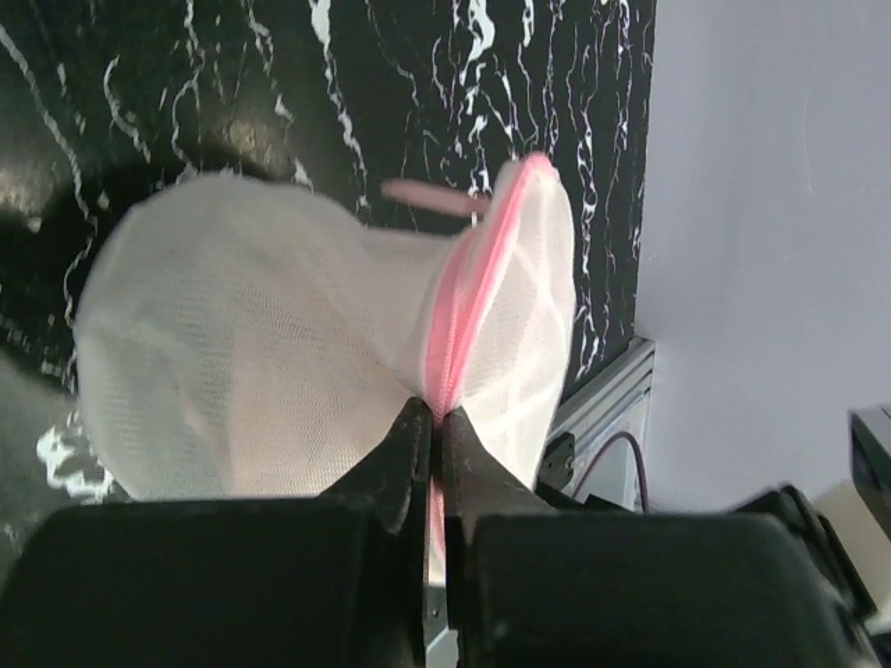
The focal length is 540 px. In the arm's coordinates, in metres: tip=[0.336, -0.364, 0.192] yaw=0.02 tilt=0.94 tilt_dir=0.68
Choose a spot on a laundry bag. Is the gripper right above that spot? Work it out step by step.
Laundry bag: pixel (258, 333)
Where the gripper would land: (397, 390)
Error right in the image ≈ -0.017 m
Error up in the image ≈ 0.009 m
Image right, in the arm's axes = (cos(yaw), sin(yaw)) = (cos(0.02), sin(0.02)) = (1.000, 0.020)
Image up, in the arm's axes = (-sin(yaw), cos(yaw)) = (-0.020, 1.000)
Move = error right × image right + error up × image up = -0.017 × (1.000, 0.020) + 0.009 × (-0.020, 1.000) = (-0.017, 0.009) m
New position = tip + move = (0.336, -0.364) + (-0.017, 0.009) = (0.319, -0.355) m
Distance to move = √((-0.017)² + 0.009²) = 0.019 m
Lined up (within 0.02 m)? 0.019 < 0.02, so yes
